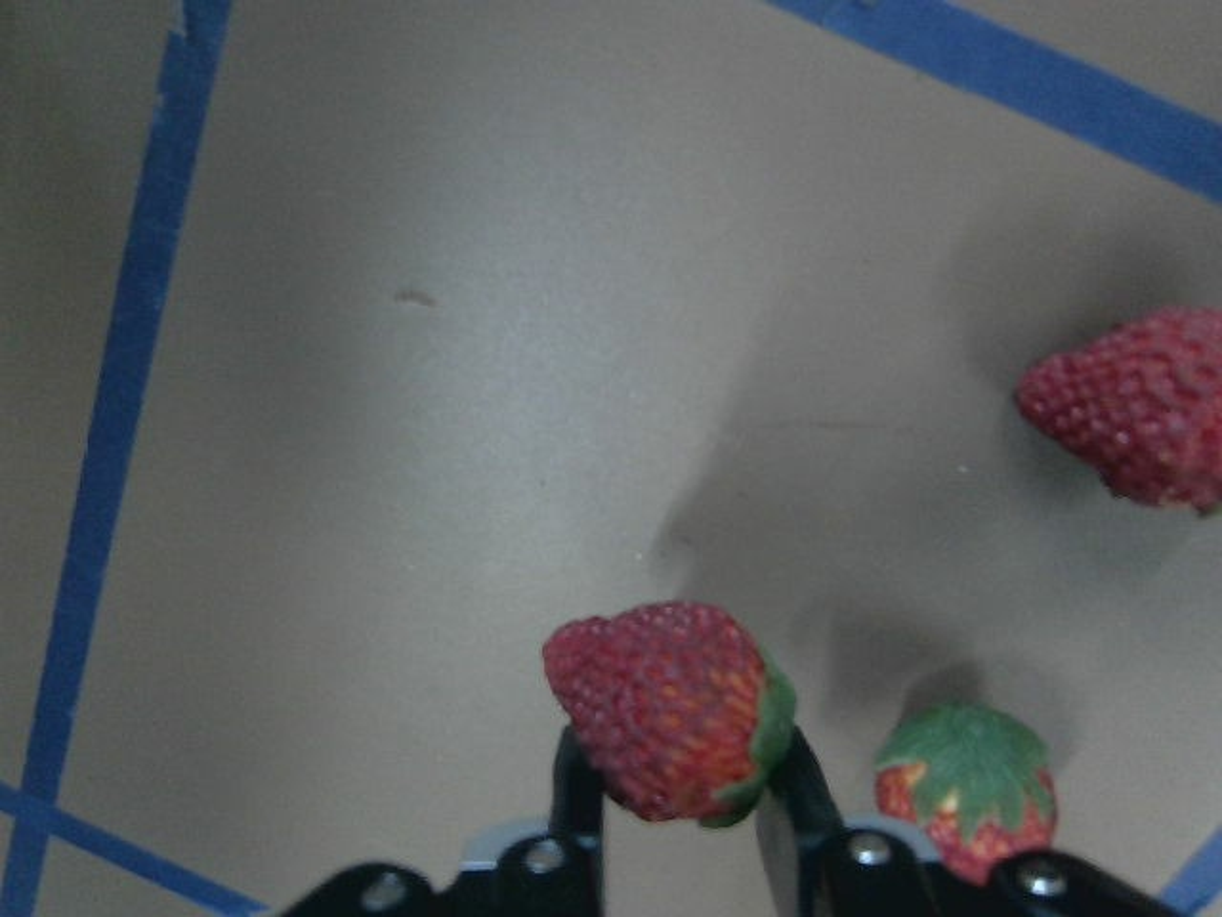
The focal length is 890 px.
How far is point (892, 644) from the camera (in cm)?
16.9
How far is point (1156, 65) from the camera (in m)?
0.130
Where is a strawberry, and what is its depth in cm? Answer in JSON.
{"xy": [676, 705], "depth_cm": 12.0}
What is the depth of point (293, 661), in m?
0.191
